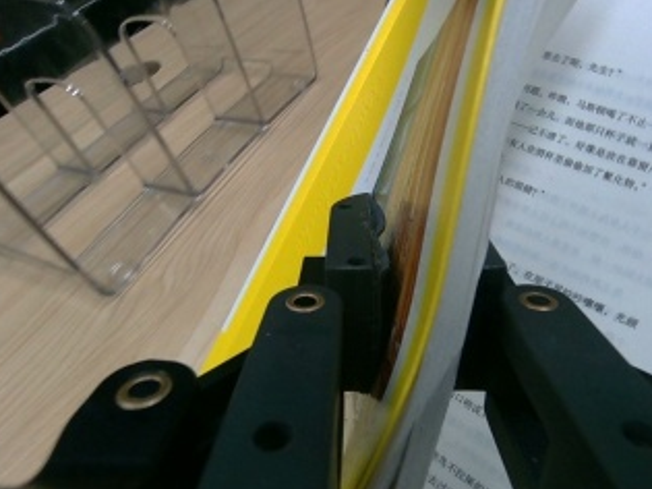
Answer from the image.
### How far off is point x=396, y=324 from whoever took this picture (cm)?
7.9 centimetres.

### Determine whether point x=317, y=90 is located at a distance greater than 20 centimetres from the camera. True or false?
True.

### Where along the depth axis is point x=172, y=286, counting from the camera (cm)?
25.4 centimetres.

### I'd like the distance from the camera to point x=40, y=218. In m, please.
0.324 metres.

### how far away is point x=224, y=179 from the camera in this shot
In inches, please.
12.2 inches.

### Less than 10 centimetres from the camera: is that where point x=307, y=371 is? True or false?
True.

